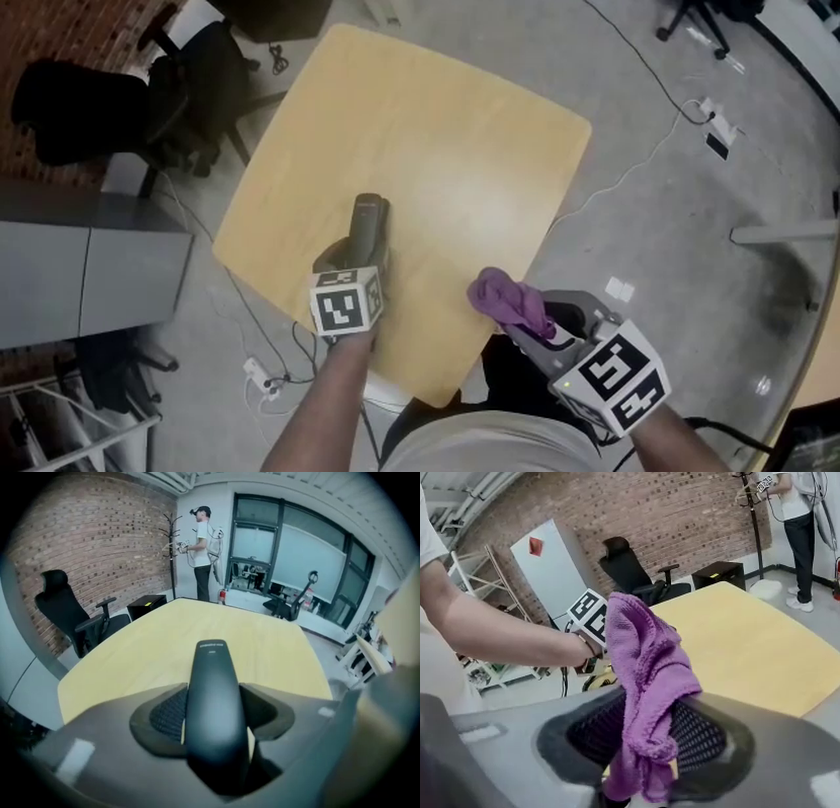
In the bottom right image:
<question>camera to pixel column 591, row 616 distance pls</question>
<answer>10.1 inches</answer>
<question>From this vantage point, how far off is pixel column 777, row 556?</question>
<answer>58.0 inches</answer>
<question>Please report the distance between the lens and pixel column 698, row 482.</question>
<answer>44.0 inches</answer>
<question>Could you estimate how far pixel column 767, row 665 is from the camera?</question>
<answer>9.7 inches</answer>
<question>Estimate how far pixel column 777, row 556 lies from pixel column 705, row 479 in the physical scene.</question>
<answer>63.2 inches</answer>
<question>How far off is pixel column 705, row 479 from whoever took this picture?</question>
<answer>42.4 inches</answer>
